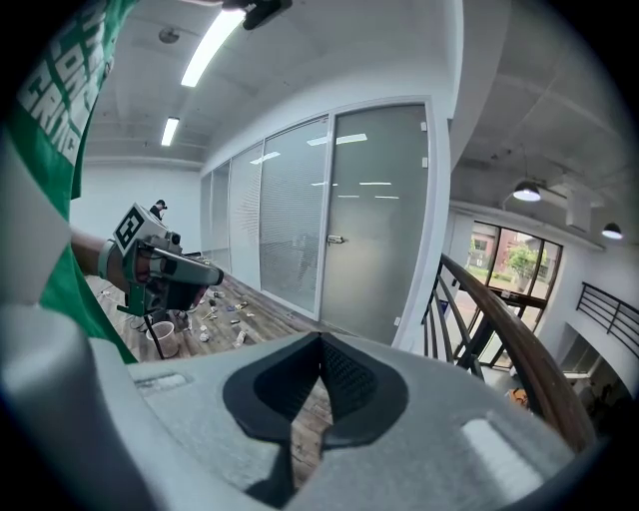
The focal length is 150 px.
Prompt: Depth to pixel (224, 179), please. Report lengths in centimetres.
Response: around 257.8cm

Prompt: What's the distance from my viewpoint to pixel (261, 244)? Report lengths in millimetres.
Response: around 2127mm

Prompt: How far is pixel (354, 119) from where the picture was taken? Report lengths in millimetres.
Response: around 1152mm

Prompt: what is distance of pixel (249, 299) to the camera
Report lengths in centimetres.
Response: around 207.8cm

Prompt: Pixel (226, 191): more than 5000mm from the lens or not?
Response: no

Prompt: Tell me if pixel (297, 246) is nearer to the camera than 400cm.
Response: yes

